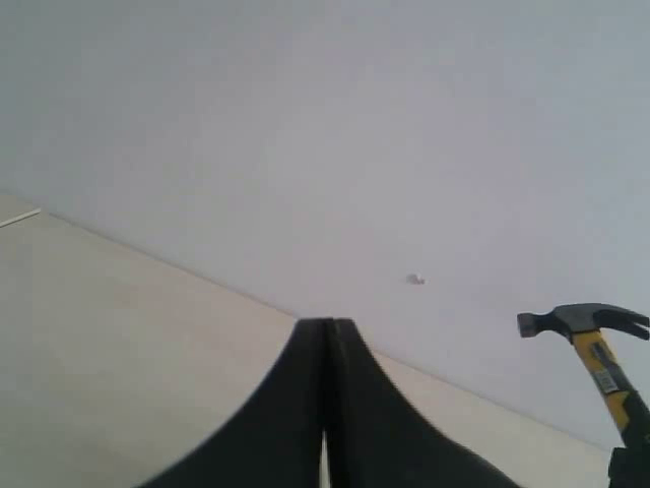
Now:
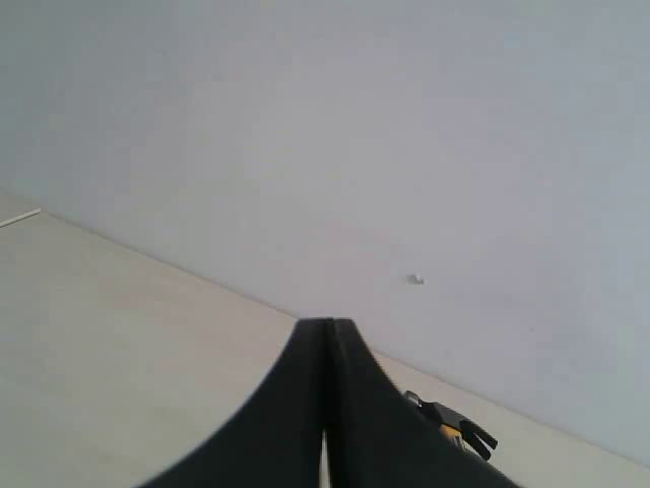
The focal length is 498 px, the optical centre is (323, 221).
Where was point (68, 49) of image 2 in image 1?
[68, 48]
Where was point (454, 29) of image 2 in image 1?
[455, 30]
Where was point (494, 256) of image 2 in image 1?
[494, 256]
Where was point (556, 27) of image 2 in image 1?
[556, 28]
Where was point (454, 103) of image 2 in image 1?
[454, 103]
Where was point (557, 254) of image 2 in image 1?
[556, 254]
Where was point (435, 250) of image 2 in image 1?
[435, 250]
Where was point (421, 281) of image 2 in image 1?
[422, 281]
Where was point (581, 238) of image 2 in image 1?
[581, 238]
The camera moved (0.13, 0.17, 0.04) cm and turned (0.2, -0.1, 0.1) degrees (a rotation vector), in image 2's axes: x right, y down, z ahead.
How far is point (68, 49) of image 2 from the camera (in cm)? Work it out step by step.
Match in image 1: (68, 48)
Lens distortion: small
Corrected for the turn = (68, 48) rotated by (-0.2, 0.1, -0.1) degrees = (69, 51)
Parallax in y = 51 − 49 = 2 px, too small to triangulate
Depth ≈ 58.9 cm
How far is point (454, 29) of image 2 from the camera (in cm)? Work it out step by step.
Match in image 1: (455, 30)
Lens distortion: small
Corrected for the turn = (455, 30) rotated by (-0.2, 0.1, -0.1) degrees = (455, 32)
Parallax in y = 32 − 29 = 3 px, too small to triangulate
Depth ≈ 52.0 cm
